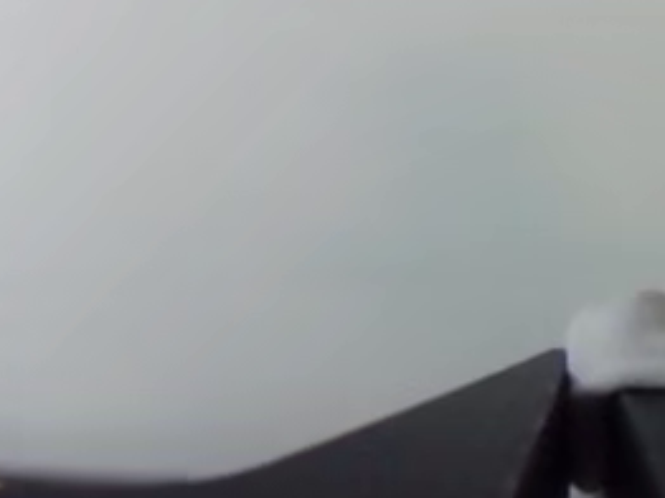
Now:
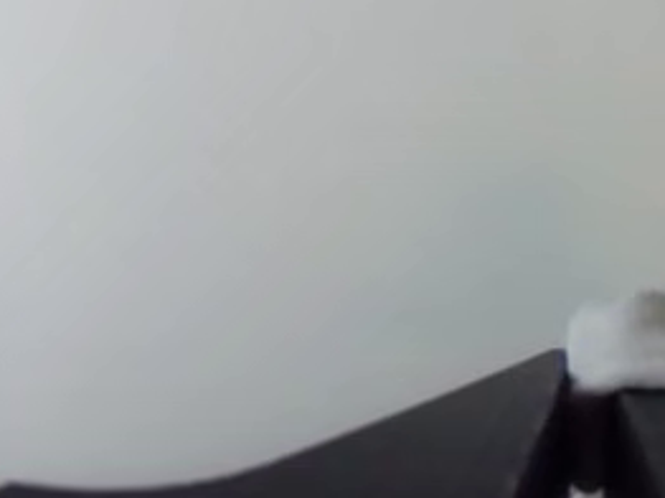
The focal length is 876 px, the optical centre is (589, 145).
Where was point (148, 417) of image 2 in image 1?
[86, 366]
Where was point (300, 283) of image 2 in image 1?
[272, 214]
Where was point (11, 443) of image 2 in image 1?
out of view
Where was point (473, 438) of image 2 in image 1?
on the gripper
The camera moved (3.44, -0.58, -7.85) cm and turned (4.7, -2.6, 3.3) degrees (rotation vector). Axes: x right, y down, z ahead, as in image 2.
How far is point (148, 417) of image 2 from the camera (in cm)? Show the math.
Match in image 1: (86, 366)
Lens distortion: too large to triangulate
Depth ≈ 46.5 cm
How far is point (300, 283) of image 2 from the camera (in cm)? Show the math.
Match in image 1: (272, 214)
Lens distortion: too large to triangulate
Depth ≈ 44.8 cm
